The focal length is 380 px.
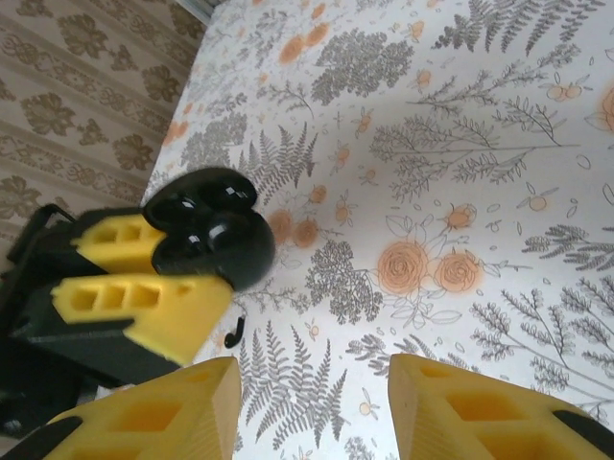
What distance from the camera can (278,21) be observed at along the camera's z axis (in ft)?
1.682

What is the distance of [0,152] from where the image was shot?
21.73 inches

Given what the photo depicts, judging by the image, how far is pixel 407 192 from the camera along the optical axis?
0.295 meters

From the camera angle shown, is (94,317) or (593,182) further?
(593,182)

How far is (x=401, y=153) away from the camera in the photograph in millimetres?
310

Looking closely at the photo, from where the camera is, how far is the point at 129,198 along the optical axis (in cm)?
68.9

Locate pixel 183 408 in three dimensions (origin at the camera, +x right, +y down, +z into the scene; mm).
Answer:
(-23, 32, 67)

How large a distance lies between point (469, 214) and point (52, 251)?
242 mm

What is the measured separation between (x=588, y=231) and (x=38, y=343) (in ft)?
0.883

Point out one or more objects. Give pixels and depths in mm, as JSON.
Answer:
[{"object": "tiny black stemmed earbud", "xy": [233, 332], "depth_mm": 378}]

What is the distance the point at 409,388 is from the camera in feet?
0.248

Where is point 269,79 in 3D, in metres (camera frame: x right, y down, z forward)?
(-0.053, -0.195, 0.482)

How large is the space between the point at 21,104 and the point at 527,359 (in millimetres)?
712

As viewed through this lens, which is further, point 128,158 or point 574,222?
point 128,158

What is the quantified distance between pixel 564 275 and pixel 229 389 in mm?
206

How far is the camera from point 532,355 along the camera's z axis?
209 mm

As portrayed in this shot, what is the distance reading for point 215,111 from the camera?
55.2 centimetres

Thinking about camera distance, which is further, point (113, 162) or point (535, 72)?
point (113, 162)
